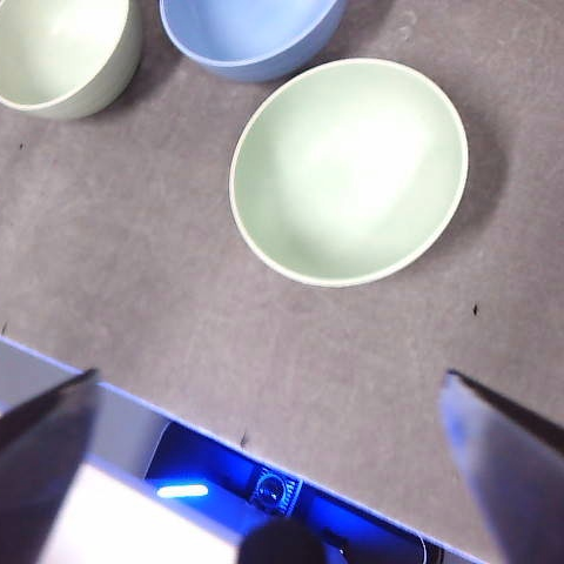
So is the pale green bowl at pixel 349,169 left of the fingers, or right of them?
right
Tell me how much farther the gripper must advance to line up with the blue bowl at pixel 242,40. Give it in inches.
13.2 in
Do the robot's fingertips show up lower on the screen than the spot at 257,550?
no
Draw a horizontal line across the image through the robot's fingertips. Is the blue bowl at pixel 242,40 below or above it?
above
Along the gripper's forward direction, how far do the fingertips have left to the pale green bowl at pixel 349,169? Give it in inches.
9.7 in
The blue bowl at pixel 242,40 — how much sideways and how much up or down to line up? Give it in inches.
left: 0.9 in, then up: 3.8 in
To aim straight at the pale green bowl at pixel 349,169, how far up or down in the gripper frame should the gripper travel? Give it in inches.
up: 0.5 in
